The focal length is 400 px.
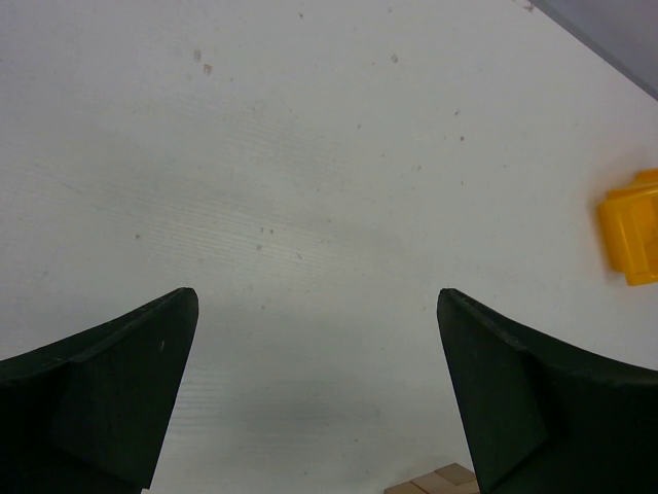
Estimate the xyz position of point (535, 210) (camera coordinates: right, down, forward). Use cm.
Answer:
(23.9, -4.8, 47.7)

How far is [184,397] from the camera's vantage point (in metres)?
0.28

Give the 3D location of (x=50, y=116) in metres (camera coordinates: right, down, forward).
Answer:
(-0.178, -0.083, 0.247)

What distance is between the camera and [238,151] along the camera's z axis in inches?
11.97

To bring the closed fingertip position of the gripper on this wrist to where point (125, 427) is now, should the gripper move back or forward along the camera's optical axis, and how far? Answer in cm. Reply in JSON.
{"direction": "back", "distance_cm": 5.0}

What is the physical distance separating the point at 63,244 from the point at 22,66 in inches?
4.33

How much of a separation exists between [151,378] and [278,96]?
26.4 centimetres

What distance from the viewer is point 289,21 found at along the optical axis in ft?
1.08

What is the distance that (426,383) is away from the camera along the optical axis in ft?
1.25

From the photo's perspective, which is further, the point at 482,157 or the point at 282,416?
the point at 482,157

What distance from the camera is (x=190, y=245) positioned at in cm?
28.4

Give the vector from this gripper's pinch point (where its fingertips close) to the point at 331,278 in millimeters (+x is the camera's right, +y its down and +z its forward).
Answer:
(5, -1, 189)

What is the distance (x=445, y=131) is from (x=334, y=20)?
152mm

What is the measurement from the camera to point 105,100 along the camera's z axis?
10.30 inches

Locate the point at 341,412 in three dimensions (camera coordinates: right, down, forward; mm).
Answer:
(5, 136, 335)

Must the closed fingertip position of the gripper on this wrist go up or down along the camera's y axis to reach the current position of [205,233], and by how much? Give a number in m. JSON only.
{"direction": "up", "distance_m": 0.037}

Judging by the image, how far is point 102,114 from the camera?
26.1 centimetres

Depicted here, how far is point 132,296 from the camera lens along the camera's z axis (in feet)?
0.87

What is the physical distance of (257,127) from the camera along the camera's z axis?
31.3cm

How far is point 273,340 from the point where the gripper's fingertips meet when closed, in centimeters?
17.3

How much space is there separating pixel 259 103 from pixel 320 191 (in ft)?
0.28

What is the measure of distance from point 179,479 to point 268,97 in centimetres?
28.8

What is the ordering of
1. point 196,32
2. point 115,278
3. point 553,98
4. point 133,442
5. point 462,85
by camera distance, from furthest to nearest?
point 553,98, point 462,85, point 196,32, point 115,278, point 133,442

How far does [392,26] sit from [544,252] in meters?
0.31

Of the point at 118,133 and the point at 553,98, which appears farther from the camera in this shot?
the point at 553,98

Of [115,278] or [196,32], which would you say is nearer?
[115,278]

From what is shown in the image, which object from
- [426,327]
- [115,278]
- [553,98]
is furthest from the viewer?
[553,98]
